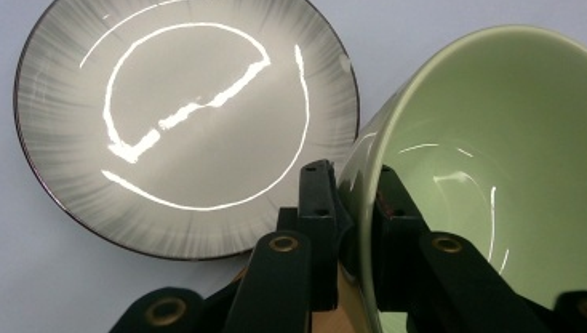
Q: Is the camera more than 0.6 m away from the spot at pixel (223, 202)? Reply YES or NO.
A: NO
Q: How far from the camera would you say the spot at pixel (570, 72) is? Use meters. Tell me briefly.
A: The depth is 0.136 m.
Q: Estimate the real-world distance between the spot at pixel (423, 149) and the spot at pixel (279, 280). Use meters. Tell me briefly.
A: That's roughly 0.146 m.
